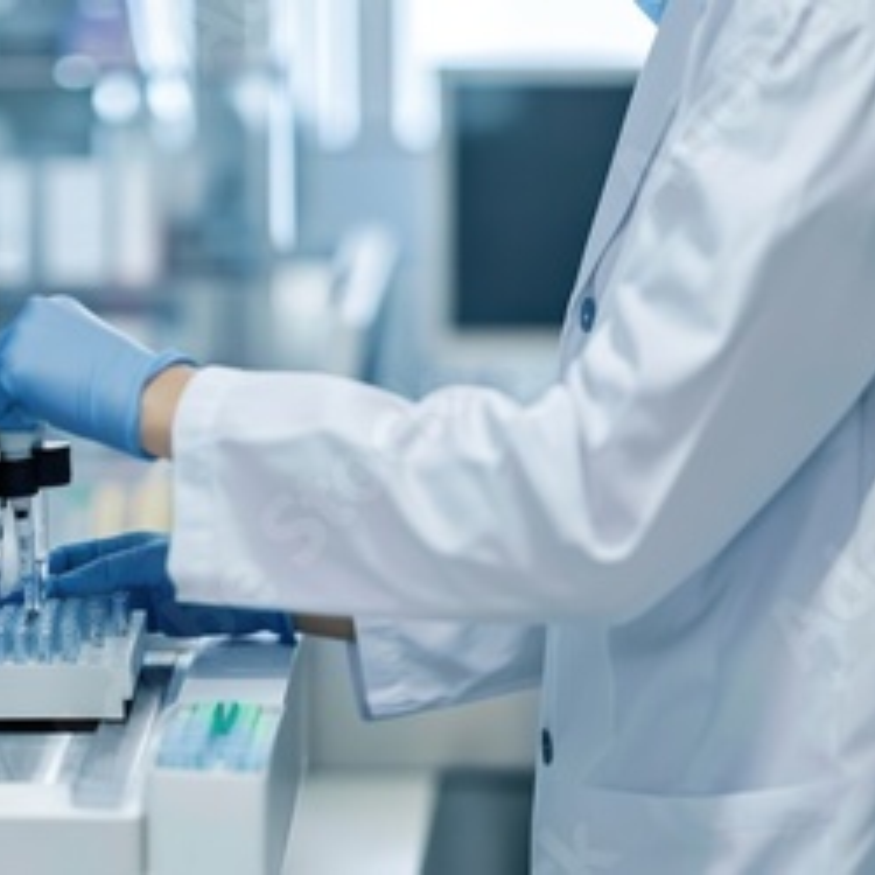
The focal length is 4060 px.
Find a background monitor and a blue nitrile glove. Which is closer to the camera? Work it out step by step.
Background monitor: at (519, 201), depth ≈ 404.9 cm
Blue nitrile glove: at (152, 586), depth ≈ 228.7 cm
Compare the depths: 228.7 < 404.9
Closer to the camera: blue nitrile glove
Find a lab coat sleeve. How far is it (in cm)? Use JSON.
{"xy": [442, 663], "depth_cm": 233.3}
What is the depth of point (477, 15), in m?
5.279
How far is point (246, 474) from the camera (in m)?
2.082
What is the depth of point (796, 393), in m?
2.036
